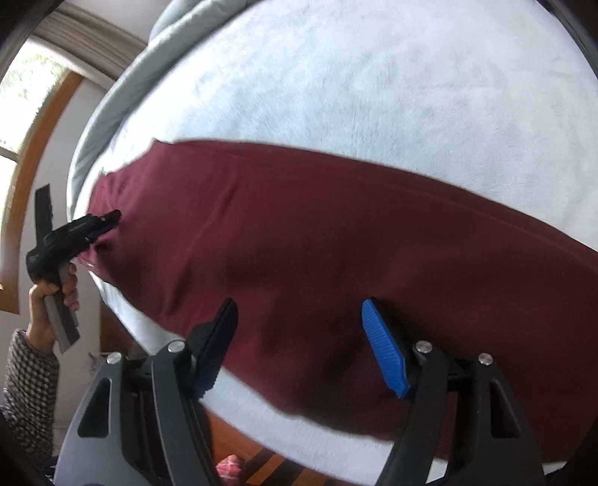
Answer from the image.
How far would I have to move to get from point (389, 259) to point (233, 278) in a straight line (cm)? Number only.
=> 11.6
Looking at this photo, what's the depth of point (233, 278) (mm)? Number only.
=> 175
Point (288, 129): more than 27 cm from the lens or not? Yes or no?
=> No
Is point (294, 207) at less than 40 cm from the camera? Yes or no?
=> Yes
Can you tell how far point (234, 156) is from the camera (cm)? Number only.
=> 20.2
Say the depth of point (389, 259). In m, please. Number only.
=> 0.129
